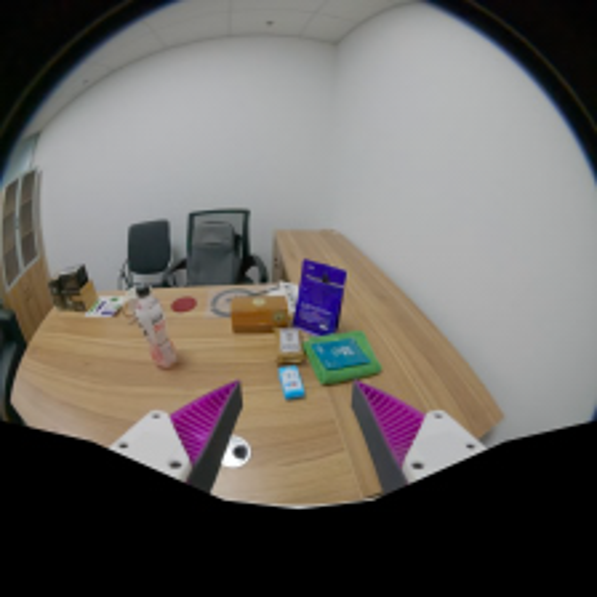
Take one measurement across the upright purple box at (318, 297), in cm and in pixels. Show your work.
Actual size ≈ 10.7 cm
Opposite edges: (300, 295), (339, 301)
Apparent size = √((339 − 300)² + (301 − 295)²) = 39 px
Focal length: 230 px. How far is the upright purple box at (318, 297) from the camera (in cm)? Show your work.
Depth = focal length × actual size / apparent size = 230 × 10.7 / 39 = 63.1 cm
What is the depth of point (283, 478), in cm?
29.9
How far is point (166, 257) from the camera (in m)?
1.496
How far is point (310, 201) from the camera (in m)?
1.799
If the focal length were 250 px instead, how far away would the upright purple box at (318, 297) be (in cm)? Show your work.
Depth = focal length × actual size / apparent size = 250 × 10.7 / 39 = 68.6 cm
